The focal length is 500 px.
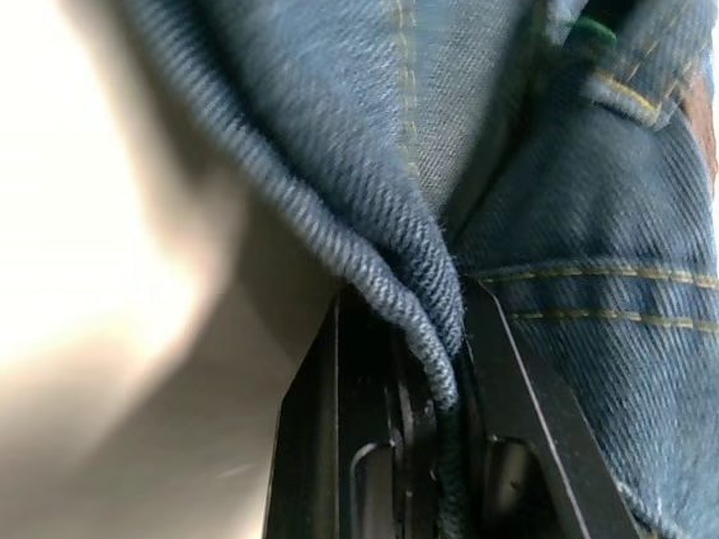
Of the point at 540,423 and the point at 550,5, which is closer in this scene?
the point at 540,423

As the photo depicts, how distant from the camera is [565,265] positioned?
0.084 m

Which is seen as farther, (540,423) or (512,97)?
(512,97)

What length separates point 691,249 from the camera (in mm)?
84

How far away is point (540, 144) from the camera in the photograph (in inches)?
3.78

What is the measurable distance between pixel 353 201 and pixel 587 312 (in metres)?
0.045

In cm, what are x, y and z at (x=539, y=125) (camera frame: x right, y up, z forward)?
(3.6, 2.9, 9.9)

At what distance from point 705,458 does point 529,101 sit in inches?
2.87

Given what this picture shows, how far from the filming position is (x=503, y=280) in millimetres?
87

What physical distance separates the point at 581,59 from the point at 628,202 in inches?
1.29

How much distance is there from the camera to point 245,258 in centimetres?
8.0

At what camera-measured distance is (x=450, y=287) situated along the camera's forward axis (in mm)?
67

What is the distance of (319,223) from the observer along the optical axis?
6.1cm

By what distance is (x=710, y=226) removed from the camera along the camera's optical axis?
0.087 m

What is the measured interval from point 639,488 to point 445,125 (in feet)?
0.230

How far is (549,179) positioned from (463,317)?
38mm

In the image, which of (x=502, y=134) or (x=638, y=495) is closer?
(x=638, y=495)

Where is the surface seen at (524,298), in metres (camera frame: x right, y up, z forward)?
(0.028, -0.005, 0.085)

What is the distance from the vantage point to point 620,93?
9.1 centimetres

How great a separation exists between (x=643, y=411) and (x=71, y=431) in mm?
83

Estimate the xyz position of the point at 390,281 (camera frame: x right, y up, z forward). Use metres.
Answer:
(0.004, -0.001, 0.062)
